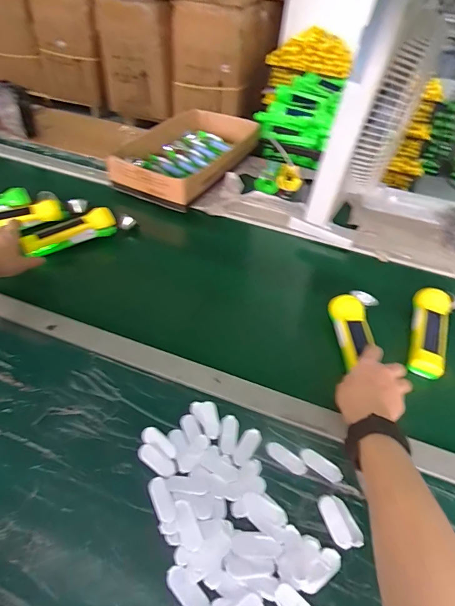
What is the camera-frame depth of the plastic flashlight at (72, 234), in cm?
69.3
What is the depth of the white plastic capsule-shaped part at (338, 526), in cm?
40.5
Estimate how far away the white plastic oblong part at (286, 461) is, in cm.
44.8
